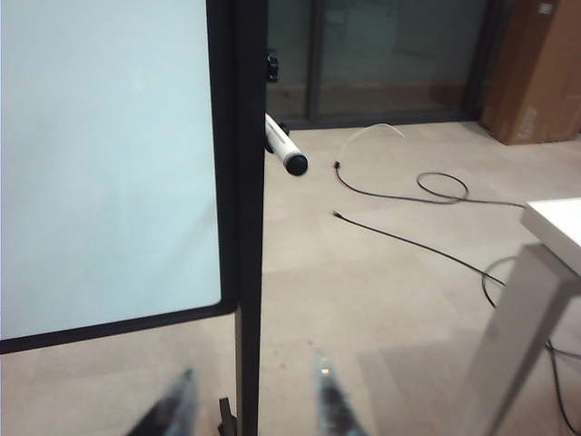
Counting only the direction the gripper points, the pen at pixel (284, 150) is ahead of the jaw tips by 19 cm.
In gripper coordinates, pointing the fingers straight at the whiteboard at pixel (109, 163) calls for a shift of 12 cm to the left and 4 cm down.
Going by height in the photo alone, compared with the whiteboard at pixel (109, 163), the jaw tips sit lower.
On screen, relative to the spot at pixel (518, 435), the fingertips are higher.
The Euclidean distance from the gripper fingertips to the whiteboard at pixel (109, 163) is 24 cm.
